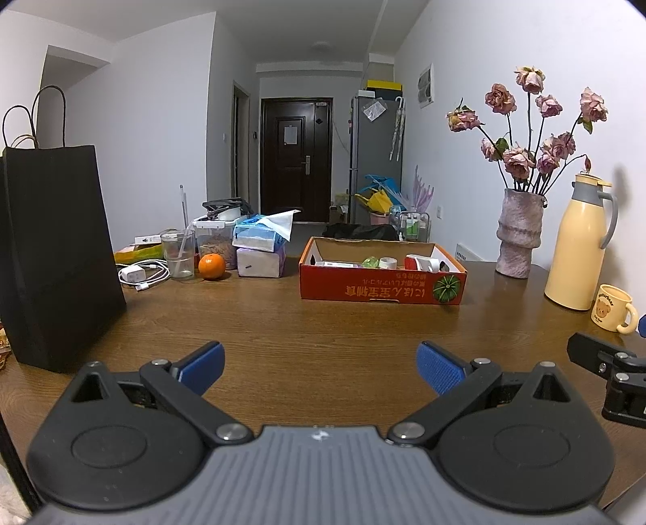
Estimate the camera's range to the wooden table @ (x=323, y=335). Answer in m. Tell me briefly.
About 0.47 meters.
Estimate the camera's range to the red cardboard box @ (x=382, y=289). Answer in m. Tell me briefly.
About 0.57 meters.
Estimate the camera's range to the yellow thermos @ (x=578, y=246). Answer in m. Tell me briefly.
About 0.50 meters.
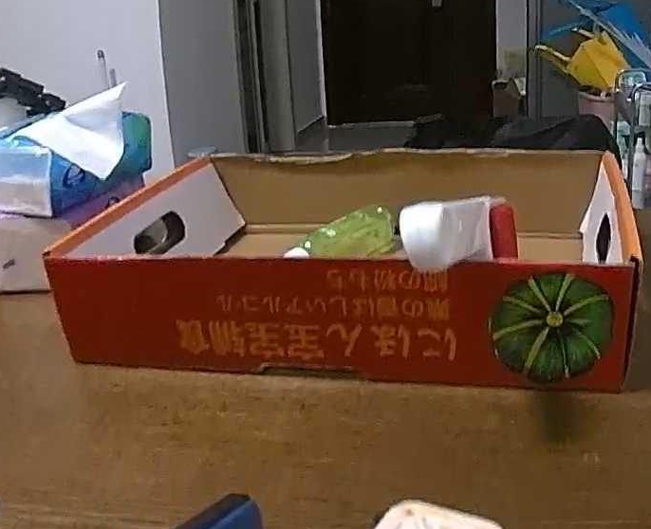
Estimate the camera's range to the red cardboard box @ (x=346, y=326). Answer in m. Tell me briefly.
About 0.35 meters.
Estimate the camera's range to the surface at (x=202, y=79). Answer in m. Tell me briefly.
About 3.19 meters.
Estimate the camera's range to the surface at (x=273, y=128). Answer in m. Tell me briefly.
About 4.14 meters.
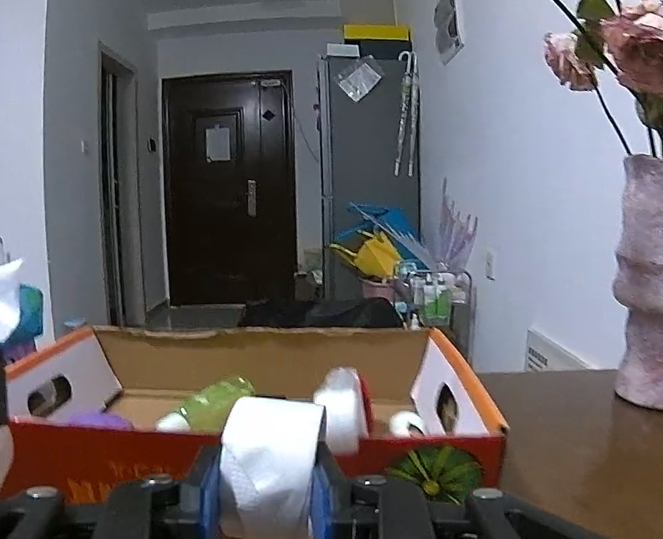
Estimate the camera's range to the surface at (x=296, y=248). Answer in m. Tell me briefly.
About 4.81 meters.
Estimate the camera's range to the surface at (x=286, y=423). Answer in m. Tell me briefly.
About 0.13 meters.
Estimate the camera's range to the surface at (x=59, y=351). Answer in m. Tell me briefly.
About 0.41 meters.
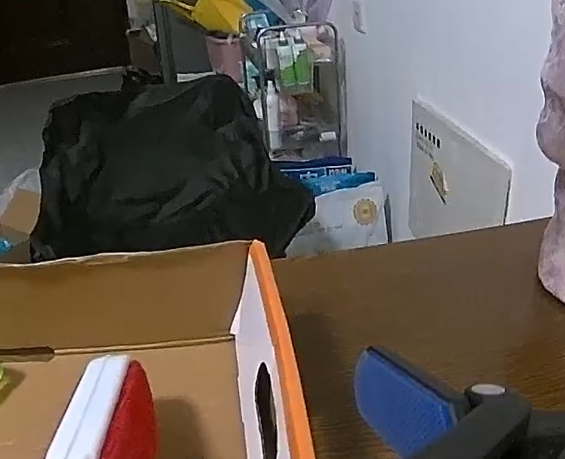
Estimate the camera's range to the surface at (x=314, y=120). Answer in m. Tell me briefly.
About 1.91 meters.
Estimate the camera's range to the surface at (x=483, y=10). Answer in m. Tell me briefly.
About 1.01 meters.
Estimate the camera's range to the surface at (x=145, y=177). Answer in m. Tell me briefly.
About 1.38 meters.
